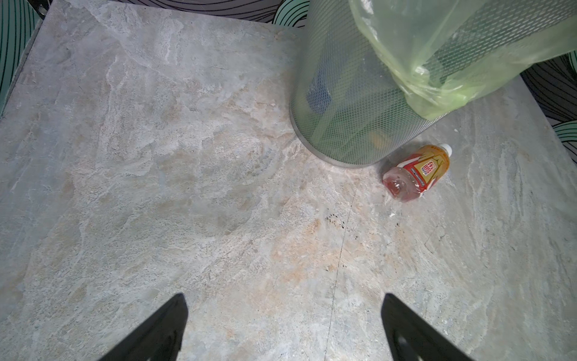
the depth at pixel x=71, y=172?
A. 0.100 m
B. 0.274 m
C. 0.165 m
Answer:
B
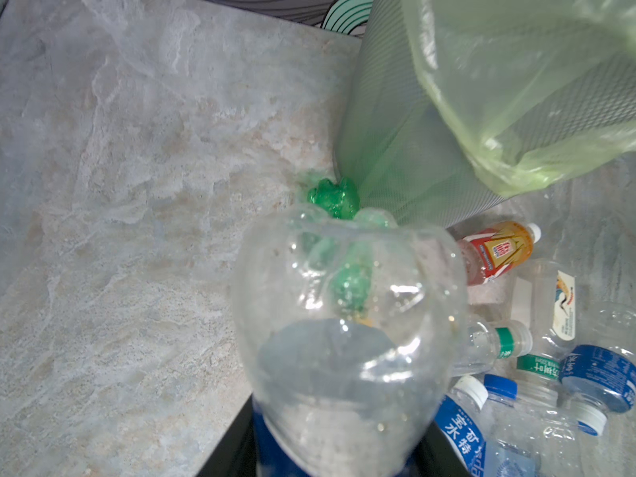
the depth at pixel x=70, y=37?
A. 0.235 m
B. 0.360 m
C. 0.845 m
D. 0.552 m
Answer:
B
